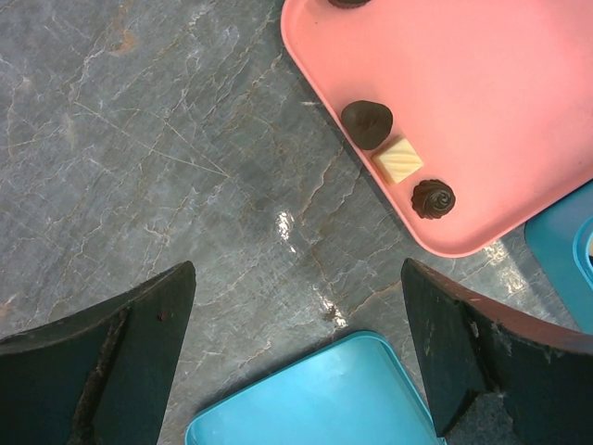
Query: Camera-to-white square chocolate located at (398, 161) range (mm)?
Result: 245 millimetres
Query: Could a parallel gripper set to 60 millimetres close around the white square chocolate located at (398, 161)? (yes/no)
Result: yes
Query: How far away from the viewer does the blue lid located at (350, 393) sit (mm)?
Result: 289 millimetres
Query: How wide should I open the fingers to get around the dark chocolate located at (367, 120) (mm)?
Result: 34 millimetres
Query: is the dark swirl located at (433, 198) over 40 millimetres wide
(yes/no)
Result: no
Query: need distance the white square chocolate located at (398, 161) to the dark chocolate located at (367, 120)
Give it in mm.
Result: 35 millimetres
